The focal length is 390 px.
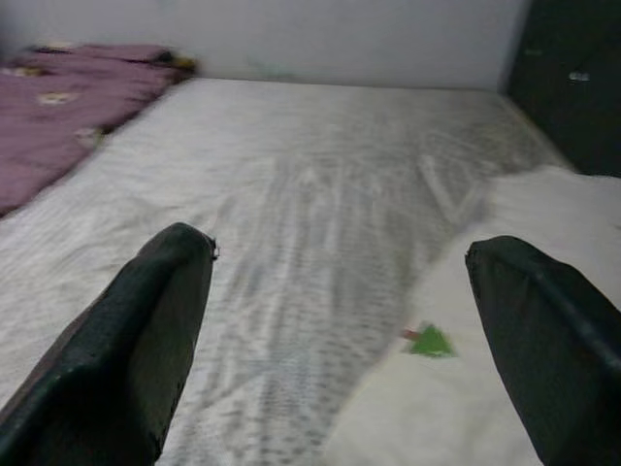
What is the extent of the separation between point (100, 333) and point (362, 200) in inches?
27.94

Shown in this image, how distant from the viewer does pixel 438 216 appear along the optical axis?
71.6 cm

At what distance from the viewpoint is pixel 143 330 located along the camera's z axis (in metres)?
0.062

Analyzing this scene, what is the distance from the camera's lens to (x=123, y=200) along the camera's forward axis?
29.38 inches

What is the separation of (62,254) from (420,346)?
55.0 cm

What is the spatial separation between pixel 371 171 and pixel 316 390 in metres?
0.524

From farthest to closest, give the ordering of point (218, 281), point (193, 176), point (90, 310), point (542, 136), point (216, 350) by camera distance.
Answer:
point (542, 136) > point (193, 176) > point (218, 281) > point (216, 350) > point (90, 310)

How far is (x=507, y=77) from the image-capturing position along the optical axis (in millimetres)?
1207

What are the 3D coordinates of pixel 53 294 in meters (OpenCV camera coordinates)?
(-0.350, 0.090, 0.546)

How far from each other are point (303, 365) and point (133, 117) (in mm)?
898

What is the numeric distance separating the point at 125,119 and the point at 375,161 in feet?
2.186

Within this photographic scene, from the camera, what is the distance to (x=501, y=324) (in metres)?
0.088

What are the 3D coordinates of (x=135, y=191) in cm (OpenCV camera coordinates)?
(-33.9, -7.1, 77.3)

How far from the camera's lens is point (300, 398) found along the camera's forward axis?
424 millimetres

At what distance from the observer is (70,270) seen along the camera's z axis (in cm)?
58.8

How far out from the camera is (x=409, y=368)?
13.28 inches

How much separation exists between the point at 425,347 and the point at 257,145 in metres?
0.704

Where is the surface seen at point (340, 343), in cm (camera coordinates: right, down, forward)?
(3.6, 13.8, 48.4)

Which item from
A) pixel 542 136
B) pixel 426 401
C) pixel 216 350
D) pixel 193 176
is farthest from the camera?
pixel 542 136

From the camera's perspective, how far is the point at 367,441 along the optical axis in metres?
0.314

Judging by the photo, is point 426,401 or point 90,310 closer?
point 90,310

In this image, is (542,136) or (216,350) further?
(542,136)

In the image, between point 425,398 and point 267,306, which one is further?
point 267,306
